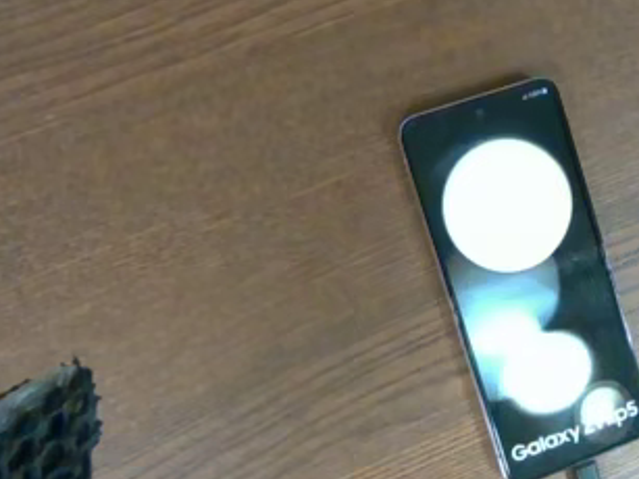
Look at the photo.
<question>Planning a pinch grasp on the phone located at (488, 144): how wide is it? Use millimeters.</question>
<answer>70 mm.</answer>
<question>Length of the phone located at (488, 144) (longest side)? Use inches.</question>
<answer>6.4 in.</answer>
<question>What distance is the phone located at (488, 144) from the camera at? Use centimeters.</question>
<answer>28.4 cm.</answer>
